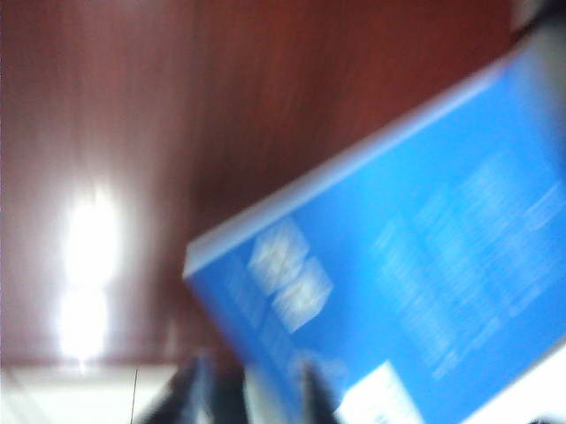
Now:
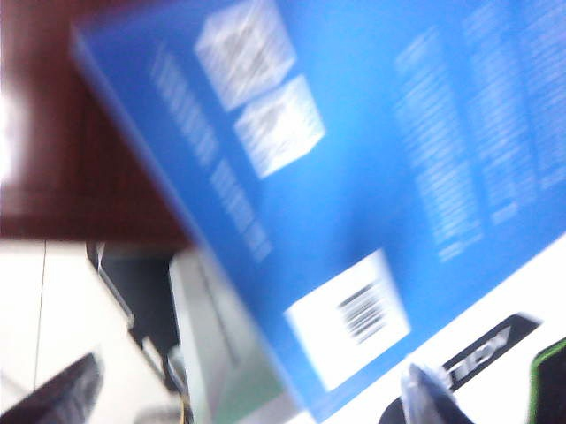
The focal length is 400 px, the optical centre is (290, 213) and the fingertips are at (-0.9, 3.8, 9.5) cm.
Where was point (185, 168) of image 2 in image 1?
[244, 332]
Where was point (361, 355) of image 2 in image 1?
out of view
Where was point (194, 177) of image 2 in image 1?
[249, 337]
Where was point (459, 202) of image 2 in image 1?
[438, 335]
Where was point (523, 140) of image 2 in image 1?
[481, 284]
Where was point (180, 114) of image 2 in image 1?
[240, 302]
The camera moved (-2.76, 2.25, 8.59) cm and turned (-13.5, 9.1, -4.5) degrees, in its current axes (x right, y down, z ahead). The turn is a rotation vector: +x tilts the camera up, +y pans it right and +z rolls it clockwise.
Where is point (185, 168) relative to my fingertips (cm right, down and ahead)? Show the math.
Same point in image 1: (244, 332)
Lens distortion: small
Corrected for the turn = (244, 332) rotated by (13.5, -9.1, 4.5) degrees = (175, 230)
Parallax in y = 230 − 168 = 62 px
Pixels from centre = 230 − 213 = 17 px
Depth = (focal length × move down − pixels from centre × move ahead) / parallax = (400 × 2.25 − 17 × 8.59) / 62 = (900 − 146.03) / 62 = 753.97 / 62 = 12.2 cm
Right of the camera = (x − centre x) × depth / focal length = (185 − 290) × 12.2 / 400 = -3.2 cm
Down from the camera = (y − centre y) × depth / focal length = (168 − 213) × 12.2 / 400 = -1.4 cm
Offset = (right, down, depth) − fingertips = (-3.2, -1.4, 12.2) − (-0.9, 3.8, 9.5) = (-2.3, -5.2, 2.7) cm
Would closing now pinch that exact spot? no
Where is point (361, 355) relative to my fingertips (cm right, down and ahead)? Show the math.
Same point in image 1: out of view, so can't triangulate
Depth by eye ≈ 17.0 cm
Right of the camera = (x − centre x) × depth / focal length = (361 − 290) × 17.0 / 400 = 3.0 cm
Down from the camera = (y − centre y) × depth / focal length = (355 − 213) × 17.0 / 400 = 6.0 cm
Offset = (right, down, depth) − fingertips = (3.0, 6.0, 17.0) − (-0.9, 3.8, 9.5) = (3.9, 2.2, 7.5) cm
Would closing now pinch that exact spot? no
